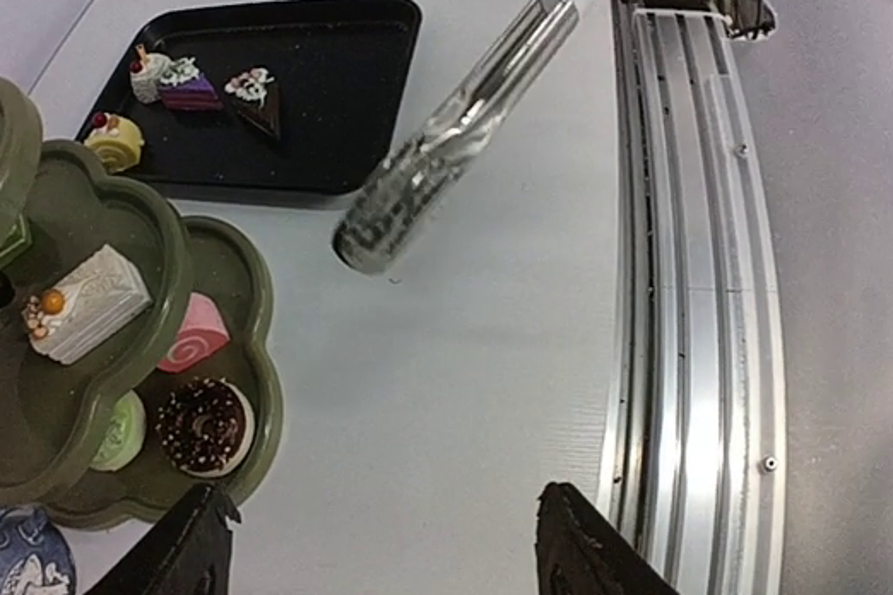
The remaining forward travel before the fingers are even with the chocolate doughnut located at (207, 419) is 8in.
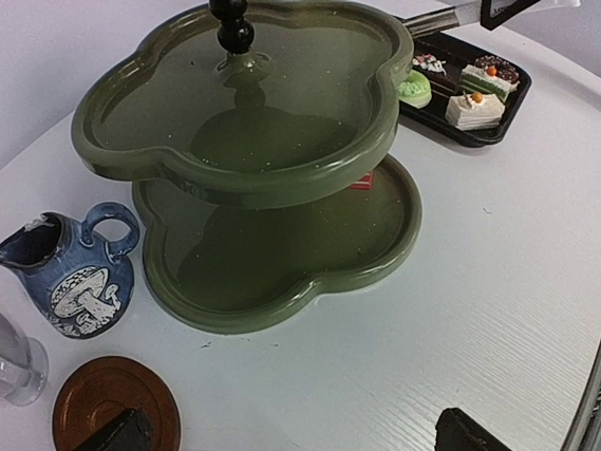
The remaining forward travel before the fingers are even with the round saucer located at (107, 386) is 4in.
